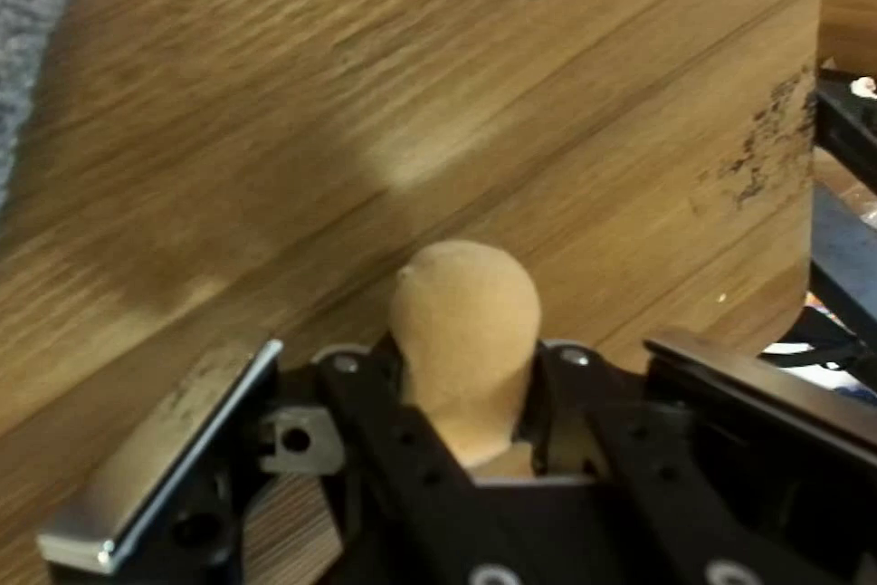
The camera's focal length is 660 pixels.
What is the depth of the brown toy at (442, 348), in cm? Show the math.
Physical size ≈ 2.8 cm
Edge pixels: (393, 338), (531, 368)
Apparent size = √((531 − 393)² + (368 − 338)²) = 141 px
Distance = focal length × physical size ÷ apparent size = 660 × 2.8 ÷ 141 = 13.1 cm
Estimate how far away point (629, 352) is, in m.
0.23
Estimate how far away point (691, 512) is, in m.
0.08
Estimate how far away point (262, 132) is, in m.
0.14
